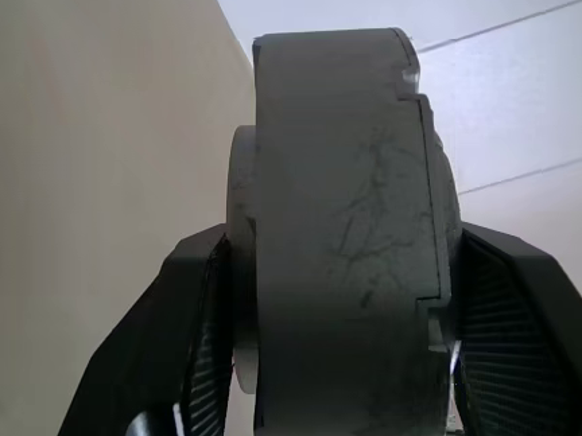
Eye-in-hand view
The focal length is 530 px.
From the camera, how far is the point at <262, 143>?
(A) 14.5 cm (B) 8.2 cm
B
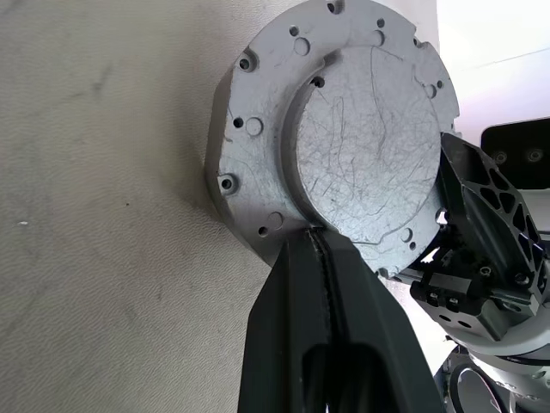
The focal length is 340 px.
From the camera, how far is the point at <364, 214>?
(A) 10.3 cm (B) 19.1 cm (C) 5.5 cm
A
